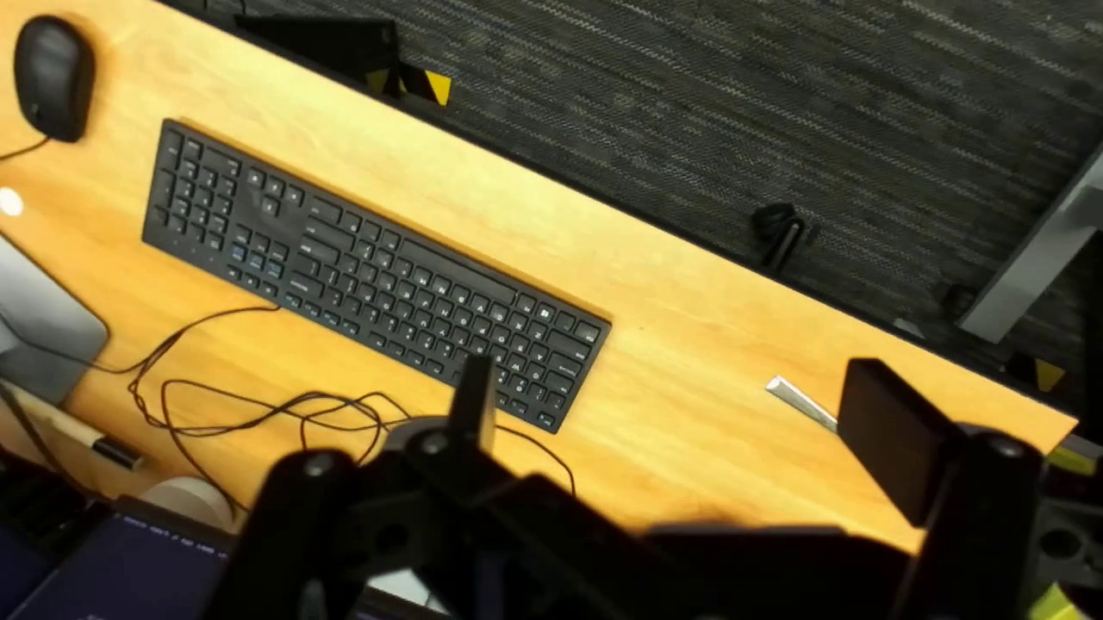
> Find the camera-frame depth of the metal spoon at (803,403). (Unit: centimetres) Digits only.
56.1
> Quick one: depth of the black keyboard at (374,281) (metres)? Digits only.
0.602
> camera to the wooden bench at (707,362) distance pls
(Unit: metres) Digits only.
0.565
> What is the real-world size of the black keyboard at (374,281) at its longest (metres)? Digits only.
0.466
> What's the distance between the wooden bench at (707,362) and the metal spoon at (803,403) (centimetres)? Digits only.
9.2
